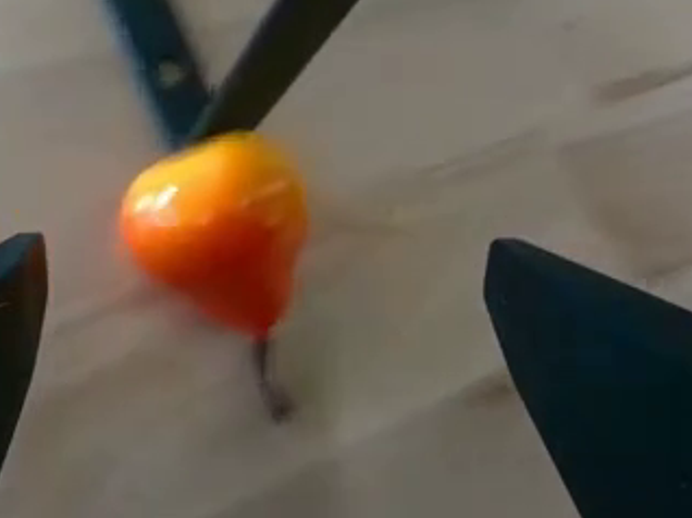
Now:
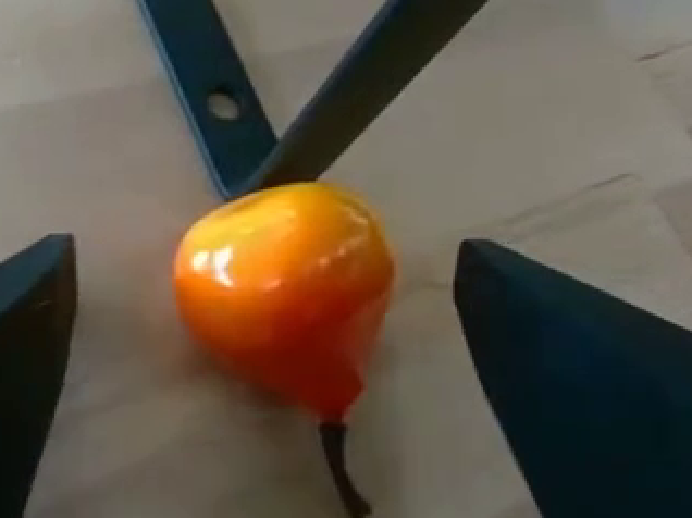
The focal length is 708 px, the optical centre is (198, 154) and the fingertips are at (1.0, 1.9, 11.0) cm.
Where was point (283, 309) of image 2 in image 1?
[214, 242]
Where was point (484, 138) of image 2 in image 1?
[407, 98]
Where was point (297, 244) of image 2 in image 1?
[224, 188]
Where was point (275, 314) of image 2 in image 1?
[207, 247]
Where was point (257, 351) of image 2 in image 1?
[194, 278]
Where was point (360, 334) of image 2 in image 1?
[280, 262]
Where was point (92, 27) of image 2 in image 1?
[57, 2]
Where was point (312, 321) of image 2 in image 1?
[238, 252]
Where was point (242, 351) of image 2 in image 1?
[181, 278]
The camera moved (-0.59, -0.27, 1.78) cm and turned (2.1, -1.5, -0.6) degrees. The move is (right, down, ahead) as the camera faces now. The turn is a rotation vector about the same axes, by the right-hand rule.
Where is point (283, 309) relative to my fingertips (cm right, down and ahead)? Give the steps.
Same point in image 1: (214, 242)
Lens distortion: small
Without the rotation = (214, 242) rotated by (-2.1, 1.5, 0.6) degrees = (232, 269)
Disparity in x = 232 - 283 = -51 px
Pixels from centre = 232 - 198 = 34 px
Depth = (focal length × move right - pixels from centre × move ahead) / disparity = (708 × (-0.59) - 34 × 1.78) / (-51) = (-417.72 - 60.52) / (-51) = -478.24 / (-51) = 9.4 cm
Right of the camera = (x - centre x) × depth / focal length = (283 - 198) × 9.4 / 708 = 1.1 cm
Down from the camera = (y - centre y) × depth / focal length = (309 - 154) × 9.4 / 708 = 2.1 cm
Offset = (right, down, depth) - fingertips = (1.1, 2.1, 9.4) - (1.0, 1.9, 11.0) = (0.1, 0.2, -1.6) cm
Would the fingertips close on that exact spot? yes
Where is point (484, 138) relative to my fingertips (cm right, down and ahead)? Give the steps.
Same point in image 1: (407, 98)
Lens distortion: small
Without the rotation = (407, 98) rotated by (-2.1, 1.5, 0.6) degrees = (427, 126)
Disparity in x = 427 - 484 = -57 px
Pixels from centre = 427 - 198 = 229 px
Depth = (focal length × move right - pixels from centre × move ahead) / disparity = (708 × (-0.59) - 229 × 1.78) / (-57) = (-417.72 - 407.62) / (-57) = -825.34 / (-57) = 14.5 cm
Right of the camera = (x - centre x) × depth / focal length = (484 - 198) × 14.5 / 708 = 5.9 cm
Down from the camera = (y - centre y) × depth / focal length = (138 - 154) × 14.5 / 708 = -0.3 cm
Offset = (right, down, depth) - fingertips = (5.9, -0.3, 14.5) - (1.0, 1.9, 11.0) = (4.9, -2.2, 3.5) cm
Would the fingertips close on that exact spot? no
